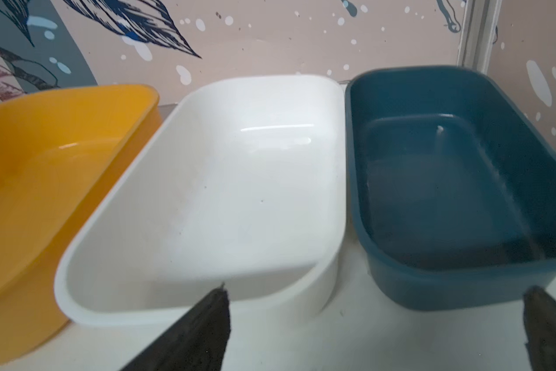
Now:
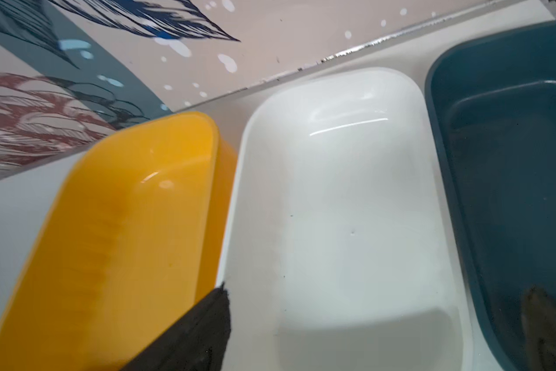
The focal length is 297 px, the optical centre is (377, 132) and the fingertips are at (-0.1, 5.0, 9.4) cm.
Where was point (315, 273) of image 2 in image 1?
[212, 232]
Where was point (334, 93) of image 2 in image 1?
[272, 90]
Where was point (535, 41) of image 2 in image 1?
[434, 79]
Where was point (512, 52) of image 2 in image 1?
[418, 85]
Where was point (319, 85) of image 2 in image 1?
[259, 80]
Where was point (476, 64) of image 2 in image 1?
[391, 89]
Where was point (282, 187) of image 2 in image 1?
[202, 163]
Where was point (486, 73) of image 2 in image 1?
[398, 100]
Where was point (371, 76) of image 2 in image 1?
[306, 81]
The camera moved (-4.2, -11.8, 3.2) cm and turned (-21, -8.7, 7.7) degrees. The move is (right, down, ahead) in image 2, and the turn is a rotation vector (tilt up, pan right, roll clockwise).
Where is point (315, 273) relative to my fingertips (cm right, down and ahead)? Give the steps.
Match in image 1: (212, 232)
Lens distortion: small
Without the rotation = (212, 232) rotated by (21, 8.7, -7.7) degrees = (281, 133)
Disparity in y = 133 - 273 = -140 px
Pixels from centre = 133 - 132 = 1 px
Depth = (focal length * move down - pixels from centre * move ahead) / disparity = (297 * (-11.8) - 1 * 3.2) / (-140) = (-3504.6 - 3.2) / (-140) = -3507.8 / (-140) = 25.1 cm
Right of the camera ~ -5.2 cm
Down from the camera ~ 11.2 cm
From the fingertips = (right, down, depth) - fingertips = (-5.2, 11.2, 25.1) - (-0.1, 5.0, 9.4) = (-5.1, 6.2, 15.7) cm
Is that point where the fingertips would close? no
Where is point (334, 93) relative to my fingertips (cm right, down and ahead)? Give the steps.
Match in image 1: (272, 90)
Lens distortion: small
Without the rotation = (272, 90) rotated by (21, 8.7, -7.7) degrees = (299, -14)
Disparity in y = -14 - 93 = -107 px
Pixels from centre = -14 - 132 = -146 px
Depth = (focal length * move down - pixels from centre * move ahead) / disparity = (297 * (-11.8) - (-146) * 3.2) / (-107) = (-3504.6 - (-467.2)) / (-107) = -3037.4 / (-107) = 28.4 cm
Right of the camera ~ -4.1 cm
Down from the camera ~ -3.5 cm
From the fingertips = (right, down, depth) - fingertips = (-4.1, -3.5, 28.4) - (-0.1, 5.0, 9.4) = (-4.0, -8.5, 19.0) cm
Is that point where the fingertips would close? no
